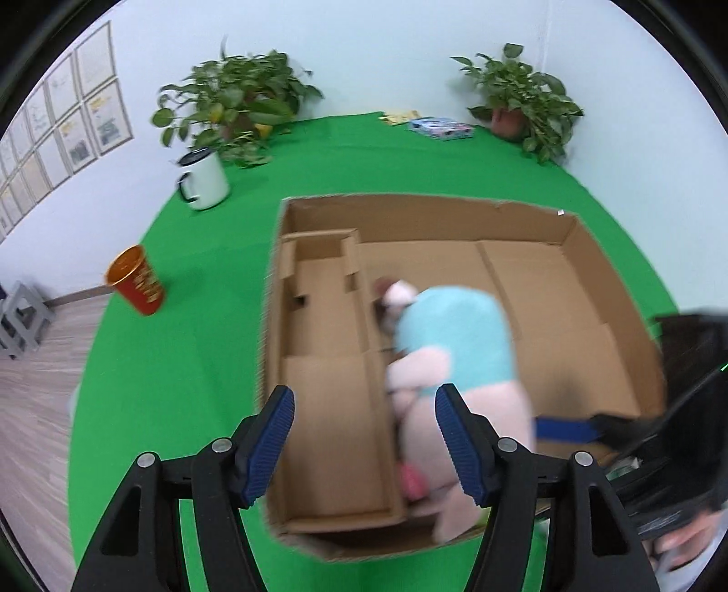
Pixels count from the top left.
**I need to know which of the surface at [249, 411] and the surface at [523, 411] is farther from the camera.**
the surface at [249, 411]

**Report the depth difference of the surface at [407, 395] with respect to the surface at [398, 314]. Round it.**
-0.04 metres

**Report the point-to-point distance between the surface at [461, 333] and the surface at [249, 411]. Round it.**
0.22 metres

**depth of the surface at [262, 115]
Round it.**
0.58 metres

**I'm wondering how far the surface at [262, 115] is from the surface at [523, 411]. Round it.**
0.83 metres

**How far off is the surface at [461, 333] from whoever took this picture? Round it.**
0.19 metres

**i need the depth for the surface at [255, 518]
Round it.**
0.20 metres

